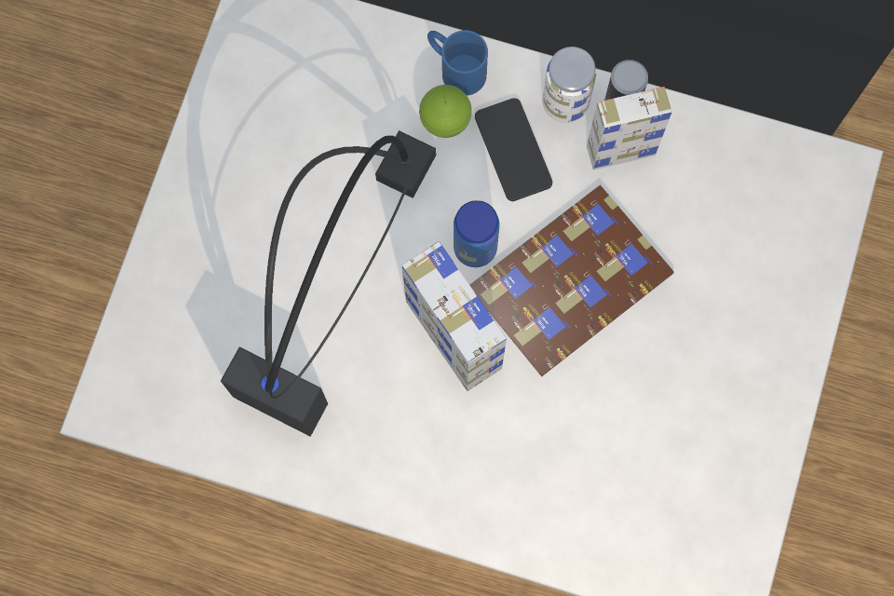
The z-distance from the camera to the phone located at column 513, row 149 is 2.3 metres.
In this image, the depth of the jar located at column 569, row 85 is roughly 2.2 metres.
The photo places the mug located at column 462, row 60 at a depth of 2.4 metres.
